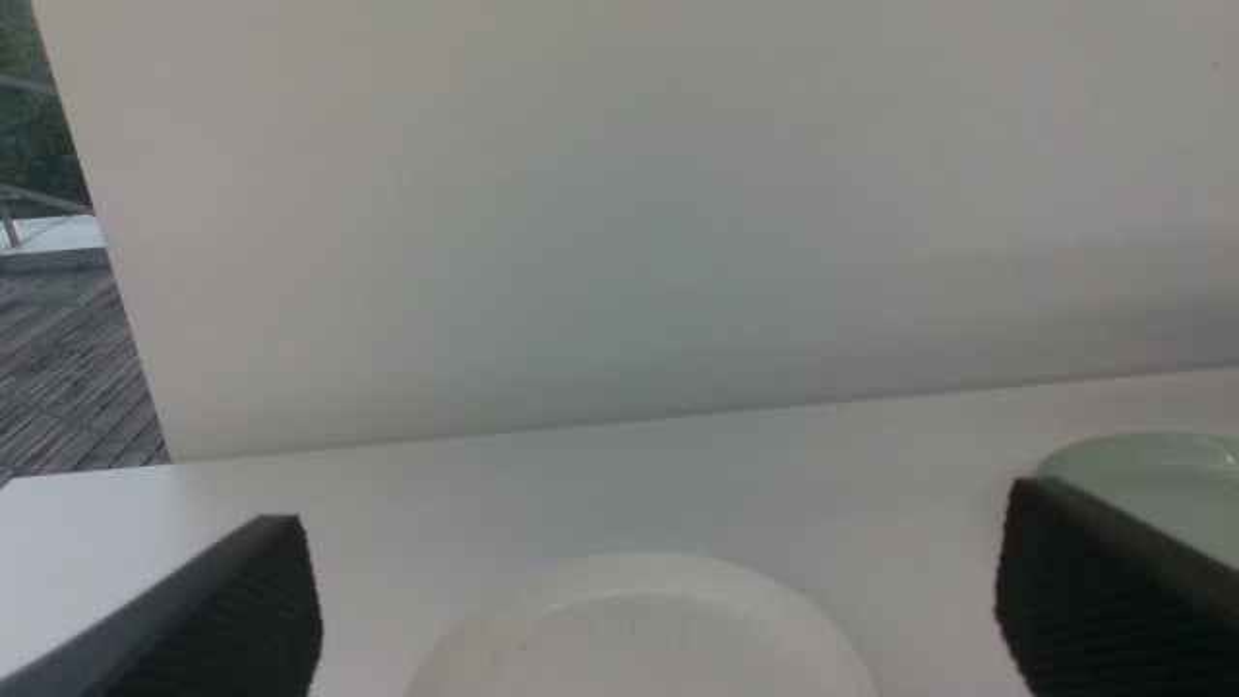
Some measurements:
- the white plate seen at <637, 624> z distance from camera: 410 mm
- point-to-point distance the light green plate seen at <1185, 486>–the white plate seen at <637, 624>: 324 mm
